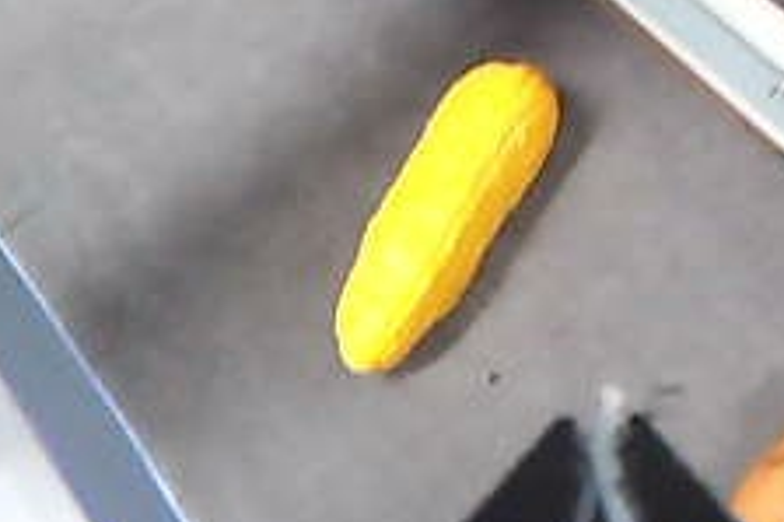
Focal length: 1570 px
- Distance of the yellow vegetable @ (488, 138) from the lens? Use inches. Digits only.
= 23.5
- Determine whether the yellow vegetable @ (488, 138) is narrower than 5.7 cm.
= yep
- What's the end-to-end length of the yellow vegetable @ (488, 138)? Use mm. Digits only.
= 132
